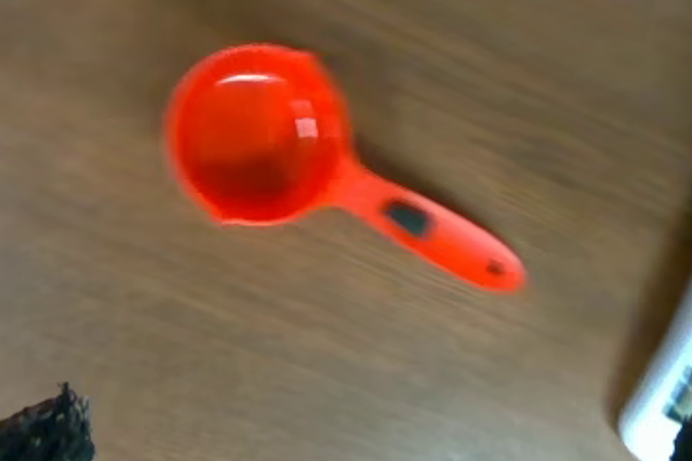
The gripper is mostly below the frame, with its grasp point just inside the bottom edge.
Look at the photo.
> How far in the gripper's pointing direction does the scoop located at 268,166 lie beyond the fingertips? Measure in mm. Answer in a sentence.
Looking down the gripper's axis, the fingertips are behind the scoop located at 268,166 by 144 mm.
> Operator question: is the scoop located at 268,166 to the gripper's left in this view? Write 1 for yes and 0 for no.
1
